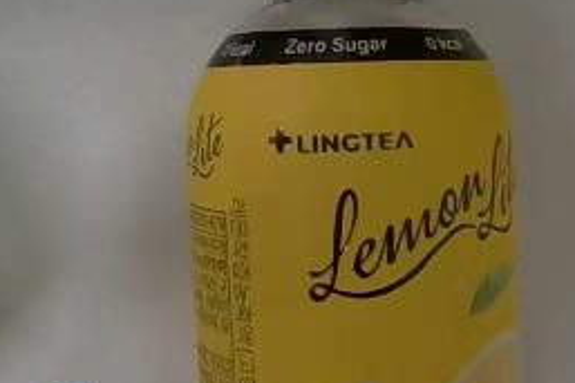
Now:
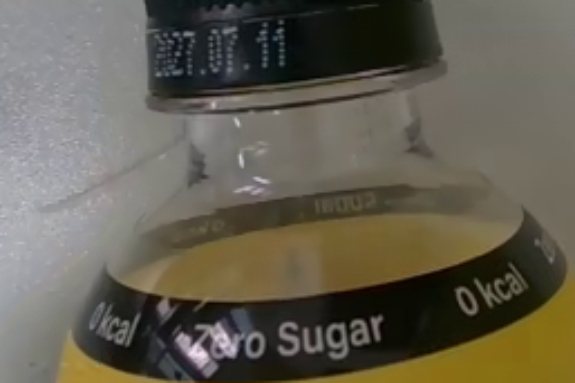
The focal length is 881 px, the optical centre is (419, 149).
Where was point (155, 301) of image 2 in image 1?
[263, 34]
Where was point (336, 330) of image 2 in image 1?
[362, 42]
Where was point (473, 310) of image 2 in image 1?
[434, 48]
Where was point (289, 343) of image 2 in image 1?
[338, 46]
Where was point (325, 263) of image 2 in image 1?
[357, 16]
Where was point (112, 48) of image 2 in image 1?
out of view
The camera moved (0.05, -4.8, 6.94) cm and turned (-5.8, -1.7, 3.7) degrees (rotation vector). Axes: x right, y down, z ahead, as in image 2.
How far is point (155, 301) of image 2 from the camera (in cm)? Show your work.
Match in image 1: (263, 34)
Lens distortion: small
With the camera's turn undone = (263, 34) rotated by (5.8, 1.7, -3.7) degrees = (277, -48)
Shift in y = -48 - 301 = -349 px
Pixels from centre = -48 - 149 = -197 px
Depth = (focal length * move down - pixels from centre * move ahead) / shift = (881 * (-4.8) - (-197) * 6.94) / (-349) = (-4228.8 - (-1367.18)) / (-349) = -2861.62 / (-349) = 8.2 cm
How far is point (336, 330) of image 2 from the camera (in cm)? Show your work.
Match in image 1: (362, 42)
Lens distortion: small
With the camera's turn undone = (362, 42) rotated by (5.8, 1.7, -3.7) degrees = (378, -46)
Shift in y = -46 - 330 = -376 px
Pixels from centre = -46 - 149 = -195 px
Depth = (focal length * move down - pixels from centre * move ahead) / shift = (881 * (-4.8) - (-195) * 6.94) / (-376) = (-4228.8 - (-1353.3)) / (-376) = -2875.5 / (-376) = 7.6 cm
